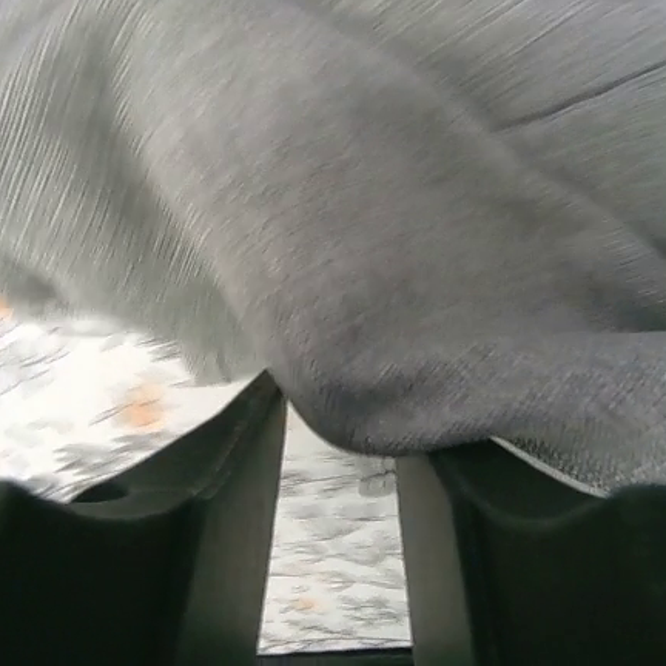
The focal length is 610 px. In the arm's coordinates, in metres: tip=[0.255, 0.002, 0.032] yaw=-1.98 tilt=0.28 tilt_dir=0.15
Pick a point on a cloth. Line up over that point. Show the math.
Cloth: pixel (518, 210)
Where the gripper would land: (351, 322)
Error right in the image ≈ 0.039 m
Error up in the image ≈ 0.041 m
Image right, in the arm's axes = (cos(yaw), sin(yaw)) = (cos(-1.98), sin(-1.98)) = (-0.398, -0.917)
Image up, in the arm's axes = (-sin(yaw), cos(yaw)) = (0.917, -0.398)
Move = error right × image right + error up × image up = 0.039 × (-0.398, -0.917) + 0.041 × (0.917, -0.398) = (0.022, -0.052) m
New position = tip + move = (0.255, 0.002) + (0.022, -0.052) = (0.277, -0.050) m
Length of the move = √(0.022² + (-0.052)²) = 0.056 m
Lined up to begin with (within 0.02 m)? 0.056 ≥ 0.02, so no
